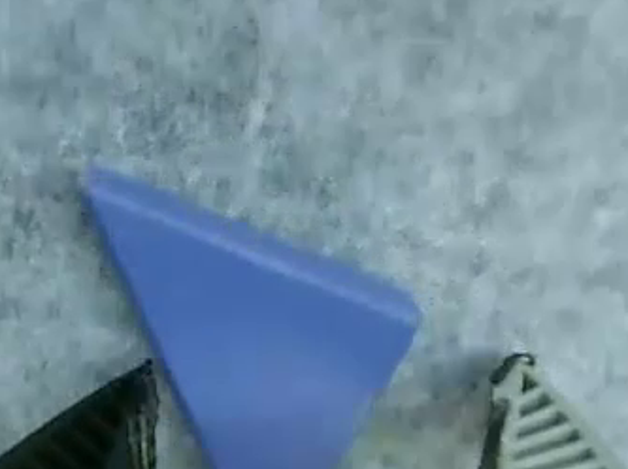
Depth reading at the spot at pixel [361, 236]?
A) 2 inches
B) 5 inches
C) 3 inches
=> B
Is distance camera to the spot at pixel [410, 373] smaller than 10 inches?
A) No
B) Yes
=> B
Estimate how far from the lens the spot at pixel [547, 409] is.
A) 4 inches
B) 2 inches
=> A
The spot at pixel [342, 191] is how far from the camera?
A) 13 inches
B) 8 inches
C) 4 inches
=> C
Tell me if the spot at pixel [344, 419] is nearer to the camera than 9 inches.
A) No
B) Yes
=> B
